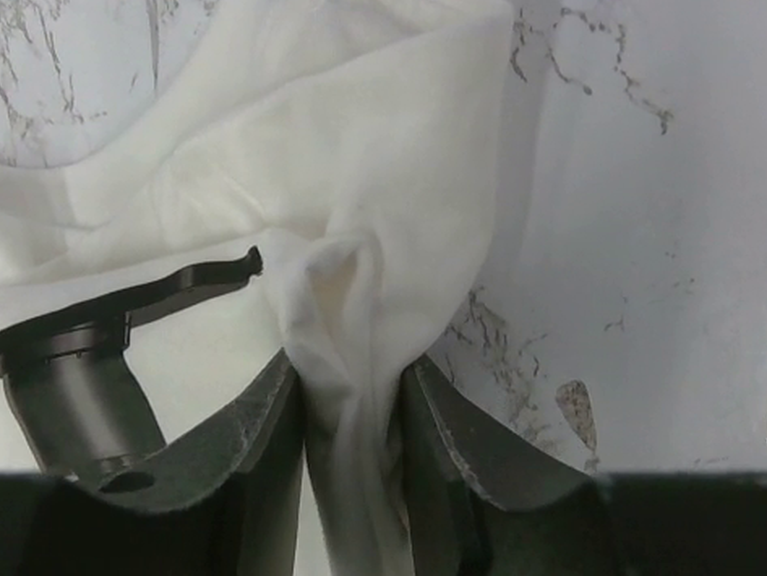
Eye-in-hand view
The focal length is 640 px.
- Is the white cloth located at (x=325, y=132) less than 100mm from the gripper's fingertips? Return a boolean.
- True
